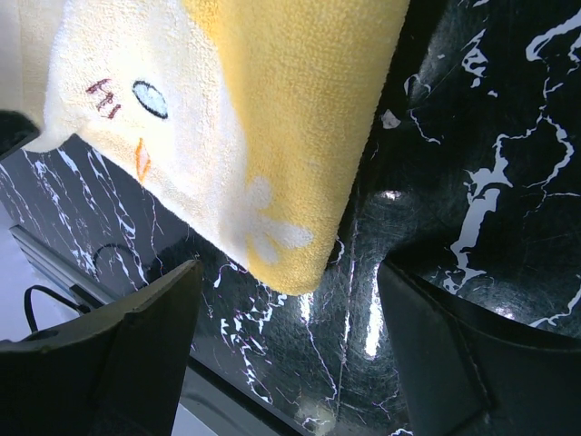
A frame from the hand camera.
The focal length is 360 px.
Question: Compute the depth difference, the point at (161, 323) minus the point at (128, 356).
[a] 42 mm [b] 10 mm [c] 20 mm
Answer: [c]

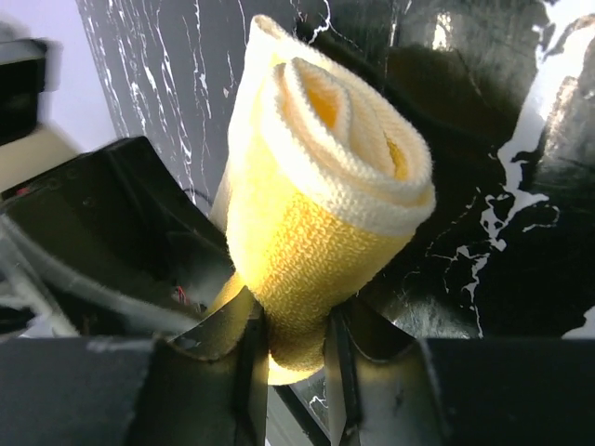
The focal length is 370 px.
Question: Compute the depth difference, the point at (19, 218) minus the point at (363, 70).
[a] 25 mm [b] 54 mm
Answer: [a]

